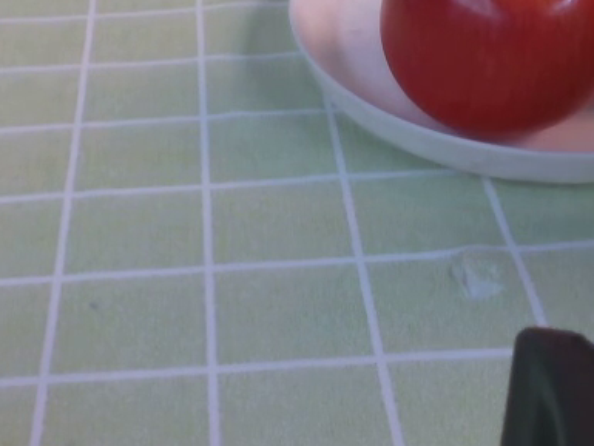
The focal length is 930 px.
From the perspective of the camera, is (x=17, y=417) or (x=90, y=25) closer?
(x=17, y=417)

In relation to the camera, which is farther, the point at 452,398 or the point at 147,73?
the point at 147,73

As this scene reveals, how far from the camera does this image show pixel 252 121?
35.1 centimetres

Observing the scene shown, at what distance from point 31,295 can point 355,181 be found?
116 millimetres

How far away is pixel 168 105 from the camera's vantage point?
0.358m

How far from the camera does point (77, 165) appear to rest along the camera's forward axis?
1.089 feet

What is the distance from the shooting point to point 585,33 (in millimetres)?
287

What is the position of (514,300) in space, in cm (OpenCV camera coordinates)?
(6.5, 2.3, 28.5)

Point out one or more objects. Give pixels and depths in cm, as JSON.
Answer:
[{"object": "apple", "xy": [505, 3], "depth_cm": 28.3}, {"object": "white plate", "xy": [358, 34], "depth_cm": 38.9}]

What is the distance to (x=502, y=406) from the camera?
0.846 feet

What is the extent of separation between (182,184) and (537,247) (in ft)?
0.393

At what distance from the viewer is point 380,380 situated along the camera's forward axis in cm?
26.4

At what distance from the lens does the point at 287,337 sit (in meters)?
0.275

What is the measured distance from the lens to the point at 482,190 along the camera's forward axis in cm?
32.1

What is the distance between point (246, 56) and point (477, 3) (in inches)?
4.83

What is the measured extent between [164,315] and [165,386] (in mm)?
26

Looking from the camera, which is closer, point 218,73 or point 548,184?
point 548,184

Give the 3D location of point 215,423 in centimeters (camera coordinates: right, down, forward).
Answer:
(-2.2, 5.4, 25.3)
